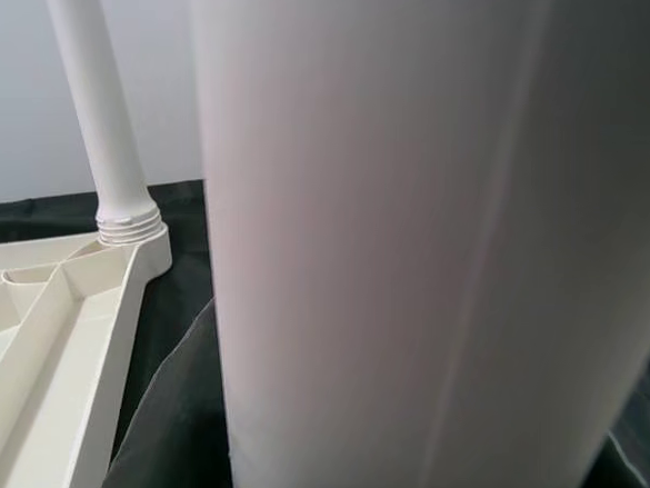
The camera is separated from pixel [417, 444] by 2.5in.
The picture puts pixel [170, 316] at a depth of 12.4in.
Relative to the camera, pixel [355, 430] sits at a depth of 2.5in.
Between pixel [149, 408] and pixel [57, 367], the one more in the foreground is pixel [149, 408].
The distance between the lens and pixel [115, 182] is 14.1in.
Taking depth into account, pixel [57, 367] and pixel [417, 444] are 11.0in apart.
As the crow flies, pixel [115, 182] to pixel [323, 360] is 13.7in.
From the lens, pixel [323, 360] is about 2.4in away.
